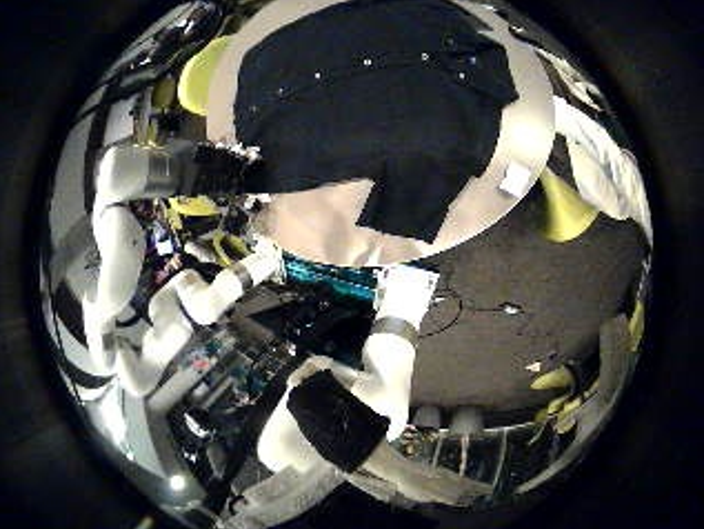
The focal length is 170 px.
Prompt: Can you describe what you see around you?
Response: I see a round, light-coloured table with a dark garment spread over it, viewed through a fisheye lens. White robot arms reach in around the table, and there are yellow chairs nearby on a dark floor. Cables and other equipment are visible toward the lower left.

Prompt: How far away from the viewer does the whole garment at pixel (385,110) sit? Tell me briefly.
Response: 189 mm or so.

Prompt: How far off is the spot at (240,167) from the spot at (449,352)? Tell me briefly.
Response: Somewhere around 1881 mm.

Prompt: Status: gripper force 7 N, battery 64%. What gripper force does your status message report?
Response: The reported gripper force is 7 N.

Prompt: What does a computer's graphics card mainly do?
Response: A graphics card mainly processes and renders images for display on a screen.

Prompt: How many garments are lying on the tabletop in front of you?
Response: There is one garment on the tabletop.

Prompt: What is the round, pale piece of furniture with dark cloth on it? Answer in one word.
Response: Table

